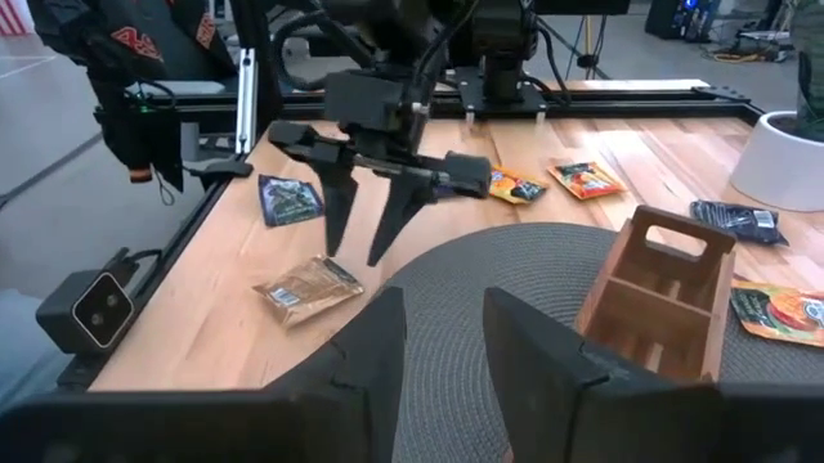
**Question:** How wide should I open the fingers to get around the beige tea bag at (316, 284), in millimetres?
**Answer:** approx. 66 millimetres

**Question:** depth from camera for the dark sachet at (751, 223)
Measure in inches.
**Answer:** approx. 15.9 inches

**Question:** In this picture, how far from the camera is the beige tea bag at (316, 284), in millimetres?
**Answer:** approx. 351 millimetres

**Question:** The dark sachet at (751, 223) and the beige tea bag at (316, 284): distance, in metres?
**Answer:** approx. 0.419 metres

